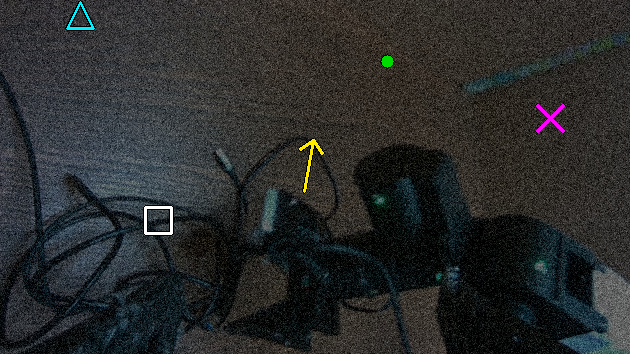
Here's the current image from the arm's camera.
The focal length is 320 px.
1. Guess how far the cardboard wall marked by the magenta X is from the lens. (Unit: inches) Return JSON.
{"result_in": 35.4}
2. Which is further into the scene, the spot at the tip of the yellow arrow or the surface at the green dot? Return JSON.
{"result": "surface at the green dot"}
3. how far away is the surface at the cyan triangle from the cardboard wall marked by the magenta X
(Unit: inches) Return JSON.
{"result_in": 42.3}
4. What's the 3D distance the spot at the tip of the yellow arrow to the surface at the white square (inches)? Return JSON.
{"result_in": 10.4}
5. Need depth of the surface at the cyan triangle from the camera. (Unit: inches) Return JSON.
{"result_in": 12.4}
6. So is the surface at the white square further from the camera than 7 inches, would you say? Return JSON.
{"result": true}
